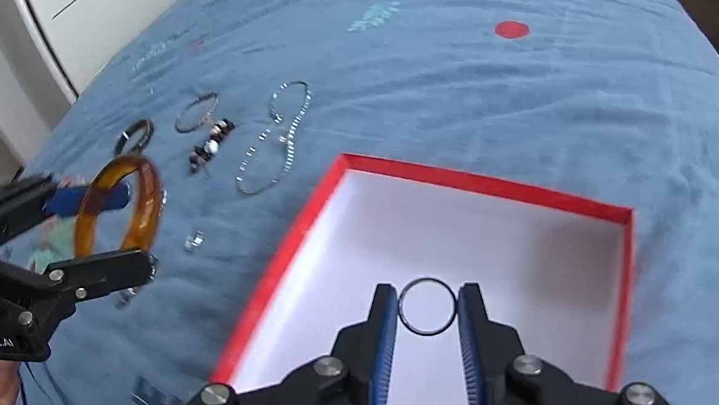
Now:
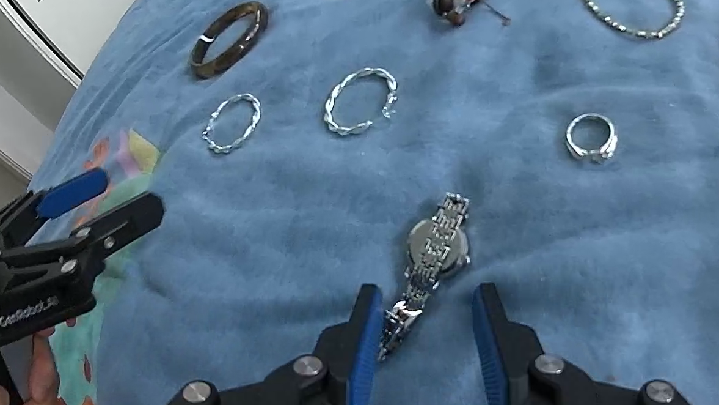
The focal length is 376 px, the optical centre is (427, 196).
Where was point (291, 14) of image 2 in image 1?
[158, 139]
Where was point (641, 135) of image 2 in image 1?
[208, 245]
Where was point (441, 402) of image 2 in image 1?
[126, 324]
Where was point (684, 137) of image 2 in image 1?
[222, 250]
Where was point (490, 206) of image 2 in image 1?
[160, 260]
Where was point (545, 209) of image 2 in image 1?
[170, 266]
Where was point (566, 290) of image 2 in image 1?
[162, 296]
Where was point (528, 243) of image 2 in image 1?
[161, 277]
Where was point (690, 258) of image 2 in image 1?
[196, 300]
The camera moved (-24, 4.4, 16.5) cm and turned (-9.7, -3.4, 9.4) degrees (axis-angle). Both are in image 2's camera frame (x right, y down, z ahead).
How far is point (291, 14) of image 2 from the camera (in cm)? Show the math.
Same point in image 1: (158, 139)
Lens distortion: too large to triangulate
Depth by eye ≈ 23.1 cm
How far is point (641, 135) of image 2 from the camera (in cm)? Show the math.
Same point in image 1: (208, 245)
Lens distortion: too large to triangulate
Depth by eye ≈ 12.4 cm
